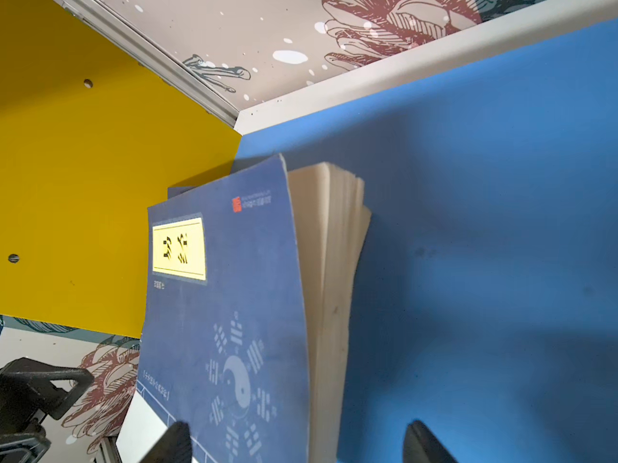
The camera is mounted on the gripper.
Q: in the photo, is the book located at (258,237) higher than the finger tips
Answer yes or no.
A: yes
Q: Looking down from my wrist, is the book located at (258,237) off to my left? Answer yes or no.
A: yes
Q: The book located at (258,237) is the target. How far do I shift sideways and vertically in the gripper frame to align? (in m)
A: left 0.015, up 0.030
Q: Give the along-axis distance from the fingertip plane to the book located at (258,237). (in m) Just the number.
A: 0.066
